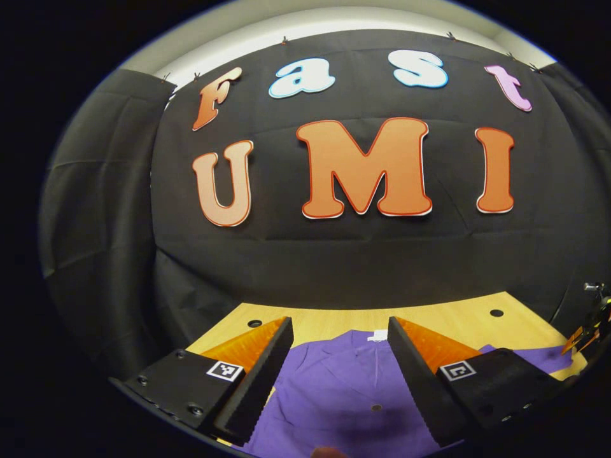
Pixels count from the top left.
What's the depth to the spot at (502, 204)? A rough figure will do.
about 41 cm
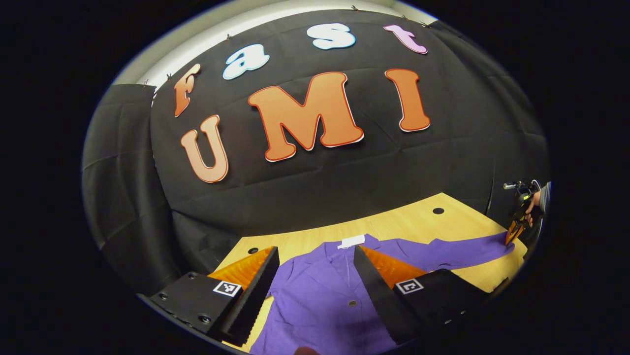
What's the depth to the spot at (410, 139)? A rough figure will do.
about 53 cm
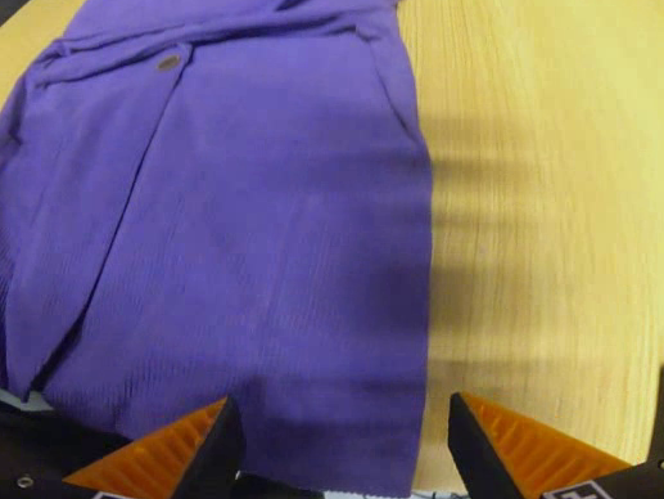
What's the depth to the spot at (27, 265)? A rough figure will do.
about 21 cm
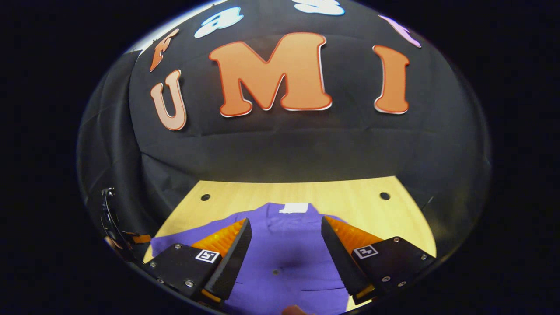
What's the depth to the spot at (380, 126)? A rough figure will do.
about 41 cm
